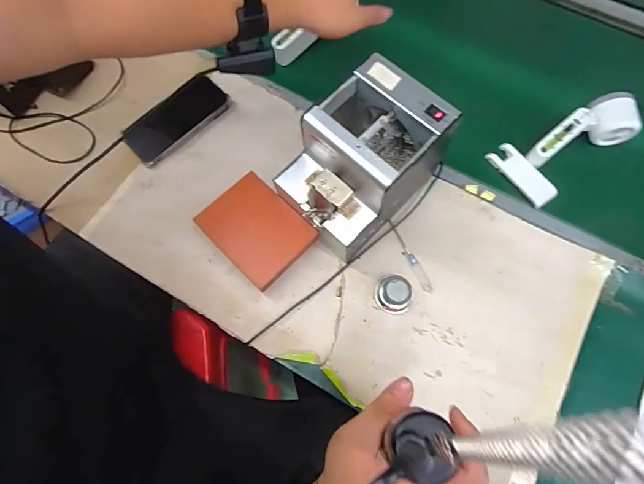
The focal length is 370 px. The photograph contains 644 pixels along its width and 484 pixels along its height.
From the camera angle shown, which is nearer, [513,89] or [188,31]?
[188,31]

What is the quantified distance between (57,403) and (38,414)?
0.02 m

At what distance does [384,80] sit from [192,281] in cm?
34.4

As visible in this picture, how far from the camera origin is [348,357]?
0.45m

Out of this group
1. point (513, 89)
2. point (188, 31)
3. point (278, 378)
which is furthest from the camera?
point (278, 378)

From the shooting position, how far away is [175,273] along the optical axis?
1.619 feet

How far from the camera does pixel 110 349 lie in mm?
544

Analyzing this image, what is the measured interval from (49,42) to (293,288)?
0.34m

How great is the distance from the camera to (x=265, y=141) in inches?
22.23

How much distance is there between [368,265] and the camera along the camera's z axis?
0.49 m

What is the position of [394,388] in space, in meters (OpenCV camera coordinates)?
(0.057, 0.115, 0.289)

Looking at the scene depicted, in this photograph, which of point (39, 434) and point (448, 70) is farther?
point (448, 70)

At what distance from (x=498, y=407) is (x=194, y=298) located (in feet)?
1.31

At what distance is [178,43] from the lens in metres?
0.39

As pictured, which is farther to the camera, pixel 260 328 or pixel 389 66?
pixel 260 328

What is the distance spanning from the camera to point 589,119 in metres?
0.52

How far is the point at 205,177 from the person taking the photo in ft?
1.80

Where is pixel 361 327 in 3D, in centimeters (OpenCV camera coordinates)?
(5.0, 10.8, 46.6)

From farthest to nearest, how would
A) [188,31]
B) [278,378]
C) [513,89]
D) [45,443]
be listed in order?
[278,378] > [513,89] > [45,443] > [188,31]

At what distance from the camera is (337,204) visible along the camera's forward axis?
411 millimetres

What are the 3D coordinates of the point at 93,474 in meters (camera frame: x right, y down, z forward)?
(-0.269, 0.273, 0.434)

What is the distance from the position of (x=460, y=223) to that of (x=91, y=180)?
1.775 ft

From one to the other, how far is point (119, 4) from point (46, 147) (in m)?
0.35
